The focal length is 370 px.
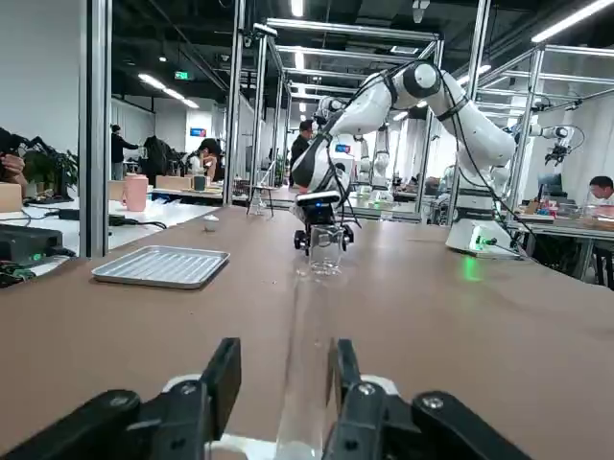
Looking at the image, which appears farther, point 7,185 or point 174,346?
point 7,185

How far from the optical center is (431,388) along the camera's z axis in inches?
15.52

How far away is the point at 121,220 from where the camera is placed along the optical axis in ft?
3.953

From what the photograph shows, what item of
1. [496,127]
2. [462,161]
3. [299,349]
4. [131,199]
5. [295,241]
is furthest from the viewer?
[131,199]

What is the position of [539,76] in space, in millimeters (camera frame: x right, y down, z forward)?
(1712, -1182, 2734)

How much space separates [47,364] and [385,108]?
3.074 feet

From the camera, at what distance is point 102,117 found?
710 millimetres

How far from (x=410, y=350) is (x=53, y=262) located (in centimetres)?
67.1

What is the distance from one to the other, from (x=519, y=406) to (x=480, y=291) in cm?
43.0

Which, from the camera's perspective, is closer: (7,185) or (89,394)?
(89,394)

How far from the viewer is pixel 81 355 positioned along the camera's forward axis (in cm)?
39.6

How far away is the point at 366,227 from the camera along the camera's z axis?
1.586m

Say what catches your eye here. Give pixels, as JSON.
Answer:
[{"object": "clear test tube", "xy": [306, 382]}]

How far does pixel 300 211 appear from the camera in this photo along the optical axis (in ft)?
3.025

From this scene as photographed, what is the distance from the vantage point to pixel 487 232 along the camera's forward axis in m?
1.216

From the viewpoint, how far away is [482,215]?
1219mm

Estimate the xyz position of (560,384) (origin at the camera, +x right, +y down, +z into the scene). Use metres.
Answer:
(0.291, 0.173, 0.425)

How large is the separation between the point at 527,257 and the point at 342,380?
1305mm
